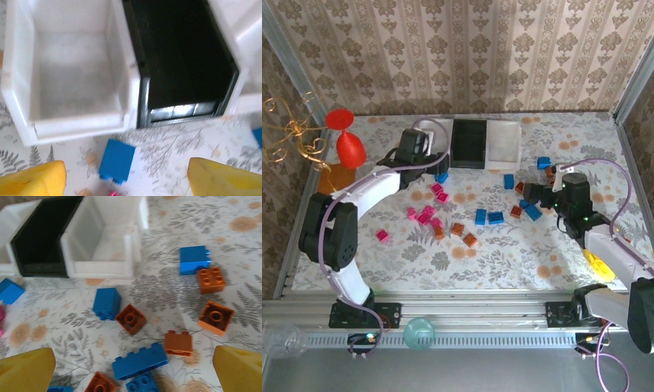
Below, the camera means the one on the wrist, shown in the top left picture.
Which one's closer to the fingers, the white bin at (69, 74) or the black bin at (183, 61)? -> the white bin
What's the left-right separation from the fingertips to the blue lego at (117, 160)? Don't use digits. -> nine millimetres left
